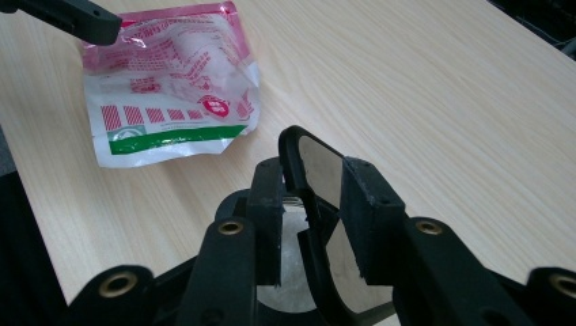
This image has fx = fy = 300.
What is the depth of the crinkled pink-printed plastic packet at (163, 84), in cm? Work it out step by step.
Real size ~ 13.9 cm
Edges: (85, 97), (256, 69)
Size in the image = sqrt((256 - 85)**2 + (97 - 69)**2) = 173 px
Depth = focal length * real size / size in the image = 300 * 13.9 / 173 = 24.1 cm
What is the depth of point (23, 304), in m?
0.264
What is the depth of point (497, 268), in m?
0.240
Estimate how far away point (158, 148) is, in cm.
17.8
